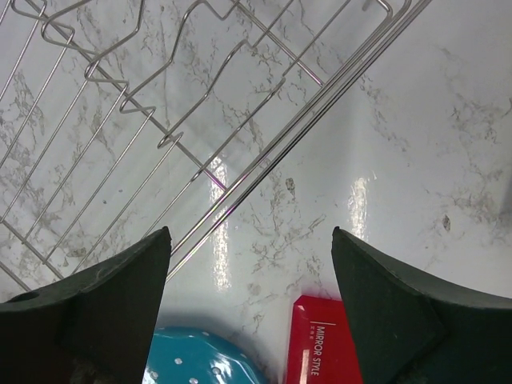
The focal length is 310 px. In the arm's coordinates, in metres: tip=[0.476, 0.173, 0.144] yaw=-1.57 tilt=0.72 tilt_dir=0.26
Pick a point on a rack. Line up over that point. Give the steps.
Rack: at (397, 16)
Going straight down, the gripper lands at: (283, 191)
Gap right in the picture ≈ 0.083 m
Gap up in the picture ≈ 0.134 m
Picture right, in the arm's axes = (cos(yaw), sin(yaw)) = (cos(-1.57), sin(-1.57)) = (0.001, -1.000)
Picture up, in the arm's axes = (-sin(yaw), cos(yaw)) = (1.000, 0.001)
Move = gap right * picture right + gap up * picture up = 0.083 * (0.001, -1.000) + 0.134 * (1.000, 0.001) = (0.134, -0.083) m
Goal = tip + move = (0.476, 0.173) + (0.134, -0.083) = (0.610, 0.090) m
Distance to move = sqrt(0.134^2 + (-0.083)^2) = 0.158 m
Lined up before moving (within 0.02 m)? 0.158 >= 0.02, so no
